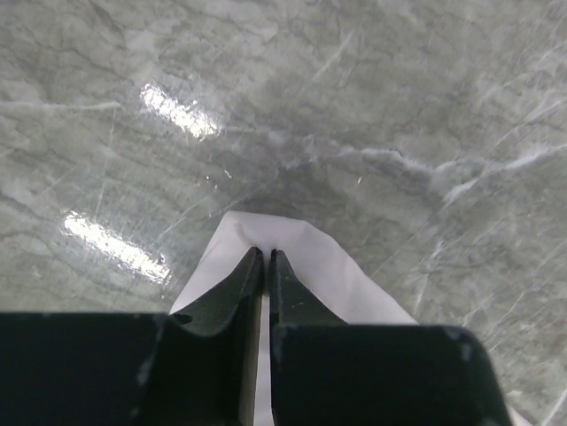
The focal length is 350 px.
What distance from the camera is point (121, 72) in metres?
0.151

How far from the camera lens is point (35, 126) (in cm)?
15.0

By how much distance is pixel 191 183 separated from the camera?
0.163 m

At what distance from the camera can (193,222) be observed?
0.546ft

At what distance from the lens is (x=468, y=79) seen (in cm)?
17.3

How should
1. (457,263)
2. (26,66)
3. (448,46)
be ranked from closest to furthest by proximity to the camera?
1. (26,66)
2. (448,46)
3. (457,263)

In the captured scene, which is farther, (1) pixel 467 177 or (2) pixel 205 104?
(1) pixel 467 177

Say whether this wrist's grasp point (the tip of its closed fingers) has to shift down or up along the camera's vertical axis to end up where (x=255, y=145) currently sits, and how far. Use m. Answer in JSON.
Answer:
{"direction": "up", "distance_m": 0.051}

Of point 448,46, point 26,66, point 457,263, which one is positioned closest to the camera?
point 26,66

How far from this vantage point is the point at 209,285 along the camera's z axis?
0.554 feet

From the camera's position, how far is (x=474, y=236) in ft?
0.620

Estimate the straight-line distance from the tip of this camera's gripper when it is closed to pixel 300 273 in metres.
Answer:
0.028

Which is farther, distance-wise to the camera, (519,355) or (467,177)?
(519,355)

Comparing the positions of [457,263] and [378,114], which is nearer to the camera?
[378,114]

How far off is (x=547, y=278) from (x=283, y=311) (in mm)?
195

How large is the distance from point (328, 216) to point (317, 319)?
0.101 meters

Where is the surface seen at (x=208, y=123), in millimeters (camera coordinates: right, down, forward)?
(-34, -42, 160)

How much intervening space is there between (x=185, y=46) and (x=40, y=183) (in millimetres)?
89

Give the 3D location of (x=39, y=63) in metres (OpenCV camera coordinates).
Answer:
(-0.103, -0.064, 0.146)

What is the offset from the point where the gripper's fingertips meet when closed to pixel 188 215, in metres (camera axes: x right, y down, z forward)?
(-0.039, -0.018, 0.016)

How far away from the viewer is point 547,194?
0.626ft

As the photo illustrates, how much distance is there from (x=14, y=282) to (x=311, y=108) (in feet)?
0.529

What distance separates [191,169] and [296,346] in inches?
5.55

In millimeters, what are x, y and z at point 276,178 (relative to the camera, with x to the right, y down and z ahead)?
(-3, -18, 168)

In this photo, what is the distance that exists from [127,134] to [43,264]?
2.87 inches

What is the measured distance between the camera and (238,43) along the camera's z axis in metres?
0.155

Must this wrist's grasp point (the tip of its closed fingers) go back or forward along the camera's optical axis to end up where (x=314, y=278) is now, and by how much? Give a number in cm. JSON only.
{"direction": "forward", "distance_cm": 2.4}
